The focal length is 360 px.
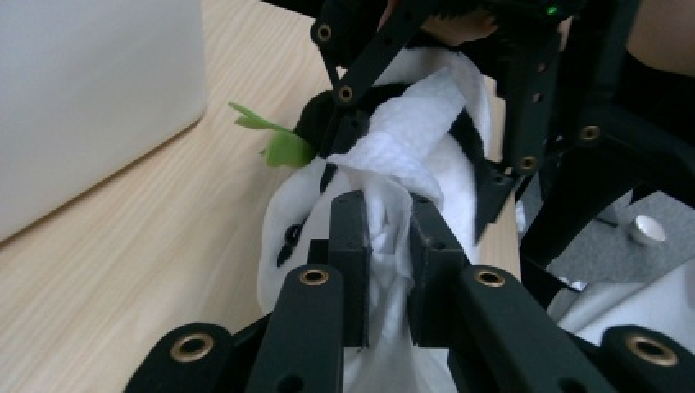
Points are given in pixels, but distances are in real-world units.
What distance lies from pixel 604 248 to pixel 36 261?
1.531 meters

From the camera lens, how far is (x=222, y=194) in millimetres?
281

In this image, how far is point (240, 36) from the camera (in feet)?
1.376

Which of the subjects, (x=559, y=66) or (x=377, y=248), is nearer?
(x=377, y=248)

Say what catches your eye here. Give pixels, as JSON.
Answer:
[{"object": "crumpled white wipe", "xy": [394, 156]}, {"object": "small green felt leaf", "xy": [281, 143]}]

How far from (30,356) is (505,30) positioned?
0.279 m

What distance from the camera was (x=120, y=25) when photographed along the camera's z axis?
0.201m

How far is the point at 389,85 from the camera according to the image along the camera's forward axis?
0.529ft

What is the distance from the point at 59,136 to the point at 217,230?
0.109 meters

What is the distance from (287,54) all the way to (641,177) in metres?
0.422

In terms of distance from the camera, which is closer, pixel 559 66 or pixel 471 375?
pixel 471 375

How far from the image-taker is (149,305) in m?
0.220

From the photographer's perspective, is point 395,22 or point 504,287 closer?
point 504,287

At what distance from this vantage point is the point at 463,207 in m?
0.130

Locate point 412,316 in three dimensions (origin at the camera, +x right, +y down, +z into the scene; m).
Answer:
(0.015, 0.028, 0.082)

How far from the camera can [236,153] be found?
31.0 cm

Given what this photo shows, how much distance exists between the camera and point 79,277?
8.71 inches

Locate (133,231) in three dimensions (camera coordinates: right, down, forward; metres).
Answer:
(-0.149, 0.024, 0.247)
